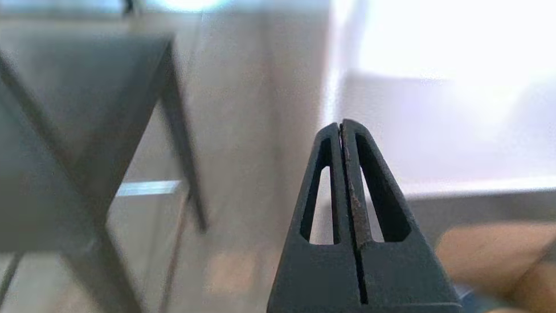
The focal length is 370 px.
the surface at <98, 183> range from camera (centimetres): 38.9
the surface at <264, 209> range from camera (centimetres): 108.3
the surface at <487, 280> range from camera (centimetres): 72.8
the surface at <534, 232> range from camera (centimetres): 61.8
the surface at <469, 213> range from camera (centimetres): 58.9
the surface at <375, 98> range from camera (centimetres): 68.9
